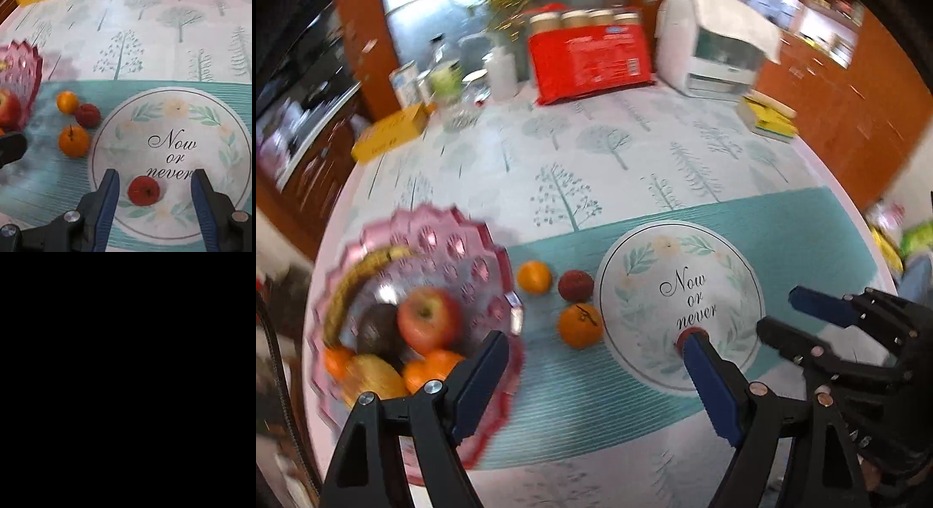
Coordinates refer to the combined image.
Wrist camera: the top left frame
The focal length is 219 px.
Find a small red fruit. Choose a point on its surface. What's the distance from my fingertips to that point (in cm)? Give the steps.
Where the fingertips would meet: at (156, 178), depth ≈ 12.9 cm
Small red fruit: at (143, 190), depth ≈ 21.3 cm
Forward = object depth - fingertip depth = 21.3 - 12.9 = 8.4 cm
Right of the fingertips ≈ -1.2 cm
Down from the fingertips ≈ 3.7 cm
Distance = √(forward² + right² + down²) = √(8.4² + (-1.2)² + 3.7²) = 9.3 cm
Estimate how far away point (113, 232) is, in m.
0.22
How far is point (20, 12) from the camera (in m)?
0.55
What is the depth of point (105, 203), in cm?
9.0
